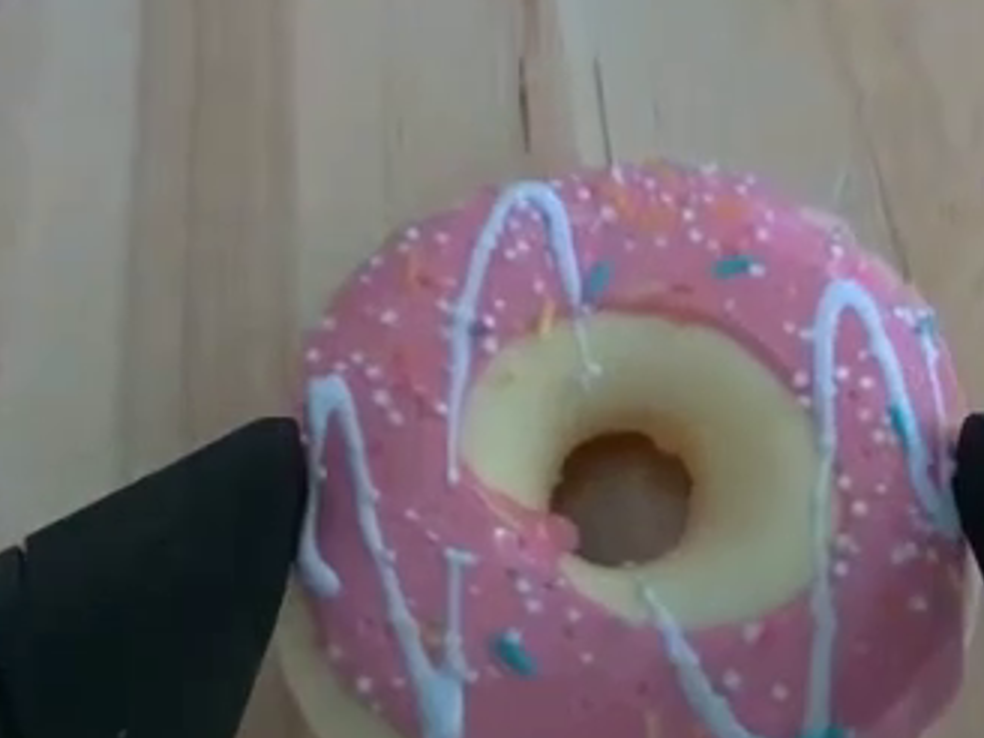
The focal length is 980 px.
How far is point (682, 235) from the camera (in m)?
0.111
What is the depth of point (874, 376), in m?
0.104
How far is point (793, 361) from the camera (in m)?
0.105
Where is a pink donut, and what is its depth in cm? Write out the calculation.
Location: (622, 718)
Edges: (310, 513), (945, 485)
Size in the image = sqrt((945 - 310)**2 + (513 - 485)**2) = 636 px
Physical size ~ 6.6 cm
Depth = focal length * physical size / size in the image = 980 * 6.6 / 636 = 10.2 cm
